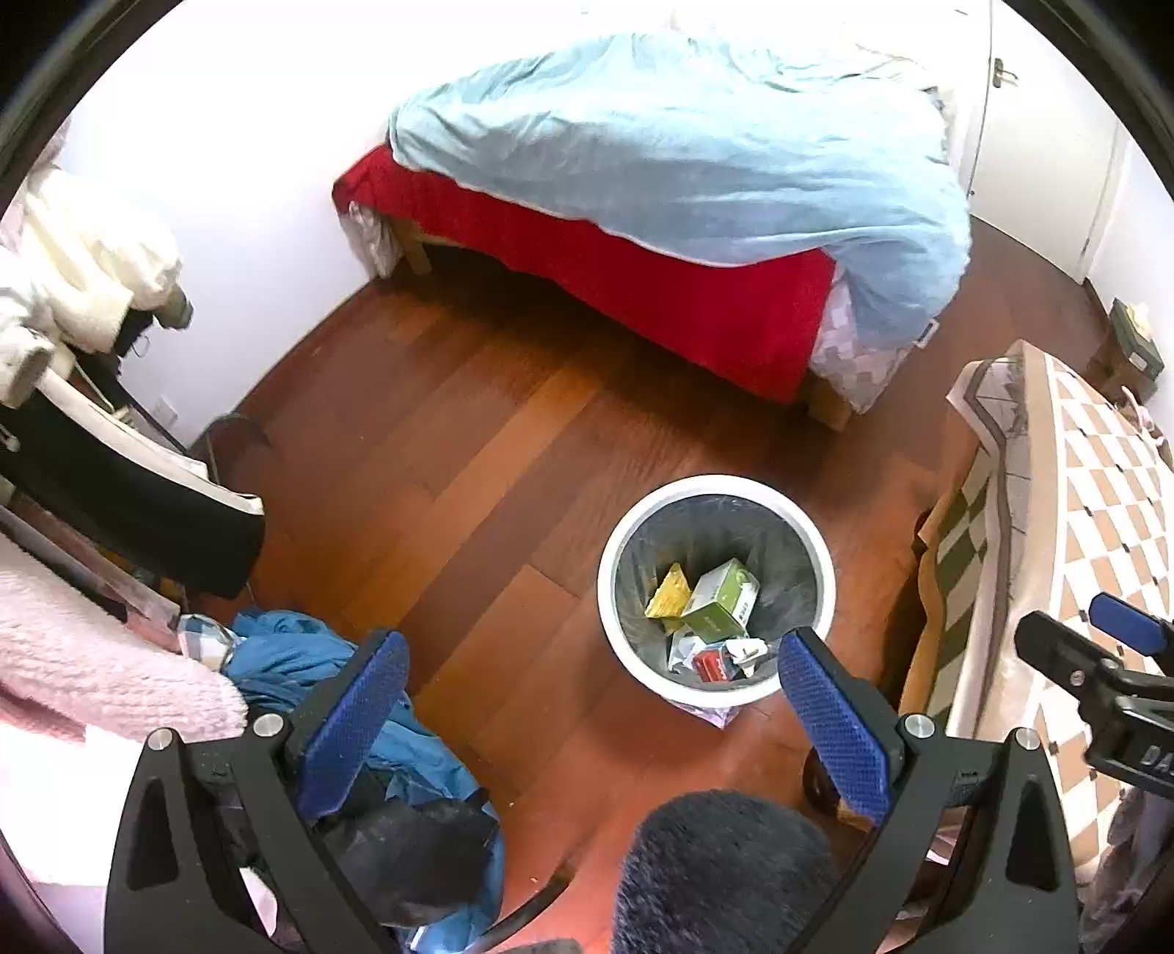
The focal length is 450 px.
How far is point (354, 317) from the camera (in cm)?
131.3
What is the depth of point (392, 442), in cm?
98.1
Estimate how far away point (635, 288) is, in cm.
80.2
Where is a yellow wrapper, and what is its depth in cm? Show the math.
Location: (668, 595)
Edges: (659, 620), (684, 574)
Apparent span = sqrt((684 - 659)^2 + (620 - 574)^2) = 52 px
Real span ≈ 7.4 cm
Depth = focal length * real span / apparent span = 450 * 7.4 / 52 = 64.0 cm
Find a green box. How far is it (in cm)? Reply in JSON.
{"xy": [723, 607], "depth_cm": 52.2}
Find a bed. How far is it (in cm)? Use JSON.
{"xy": [661, 191], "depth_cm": 55.4}
